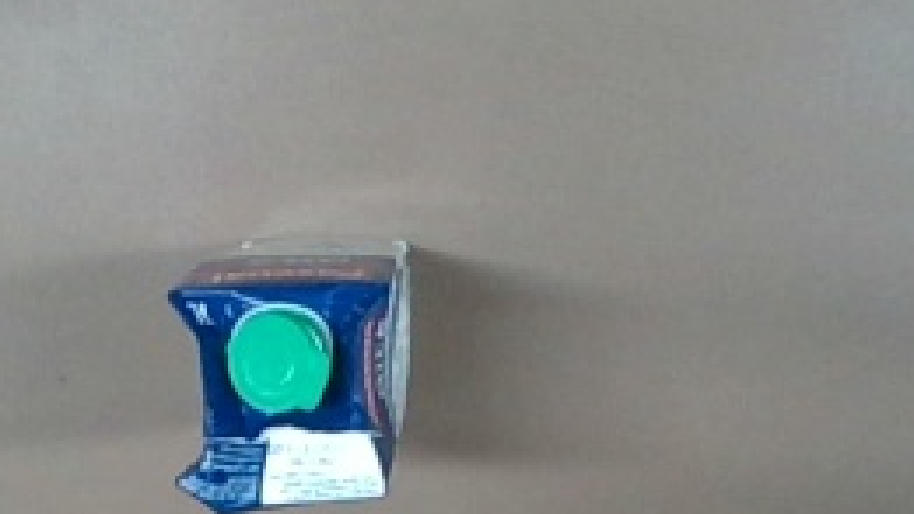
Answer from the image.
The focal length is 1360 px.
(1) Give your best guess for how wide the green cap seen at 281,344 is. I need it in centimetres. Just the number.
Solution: 3.2
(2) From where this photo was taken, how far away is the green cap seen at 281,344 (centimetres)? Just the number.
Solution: 41.8
